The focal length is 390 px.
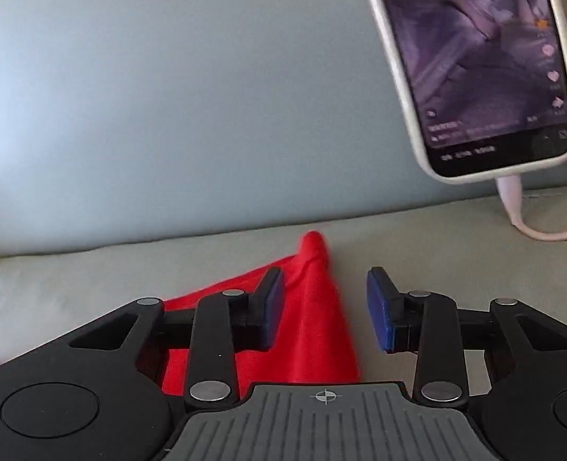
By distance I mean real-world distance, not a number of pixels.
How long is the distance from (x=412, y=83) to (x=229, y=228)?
147mm

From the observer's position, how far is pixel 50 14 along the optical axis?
20.2cm

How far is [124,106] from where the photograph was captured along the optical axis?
0.223m

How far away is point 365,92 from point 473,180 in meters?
0.064

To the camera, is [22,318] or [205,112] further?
[22,318]

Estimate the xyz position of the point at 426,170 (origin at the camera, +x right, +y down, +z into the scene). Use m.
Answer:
(0.063, -0.026, 0.163)

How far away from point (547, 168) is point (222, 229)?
7.59 inches

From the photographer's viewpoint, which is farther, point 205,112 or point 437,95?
point 205,112

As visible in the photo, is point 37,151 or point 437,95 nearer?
point 437,95

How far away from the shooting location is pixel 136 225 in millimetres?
282

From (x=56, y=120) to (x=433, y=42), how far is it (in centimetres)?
26.1

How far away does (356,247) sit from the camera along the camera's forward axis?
0.191 meters

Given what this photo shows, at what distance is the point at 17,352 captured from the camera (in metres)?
0.274

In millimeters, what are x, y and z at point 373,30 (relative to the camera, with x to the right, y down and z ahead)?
(38, -87, 152)

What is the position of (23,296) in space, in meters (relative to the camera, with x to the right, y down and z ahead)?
(-0.255, 0.070, 0.317)

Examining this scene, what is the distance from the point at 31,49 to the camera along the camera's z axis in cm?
22.4

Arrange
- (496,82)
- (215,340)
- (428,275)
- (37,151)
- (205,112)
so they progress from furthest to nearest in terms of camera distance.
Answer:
(37,151)
(205,112)
(428,275)
(496,82)
(215,340)

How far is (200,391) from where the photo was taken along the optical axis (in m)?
0.062

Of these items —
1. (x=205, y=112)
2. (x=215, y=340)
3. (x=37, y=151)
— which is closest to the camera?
(x=215, y=340)

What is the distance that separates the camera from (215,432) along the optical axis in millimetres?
52

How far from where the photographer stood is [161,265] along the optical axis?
25.0cm

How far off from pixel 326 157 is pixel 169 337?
0.135 meters

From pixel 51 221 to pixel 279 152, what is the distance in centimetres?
25.4
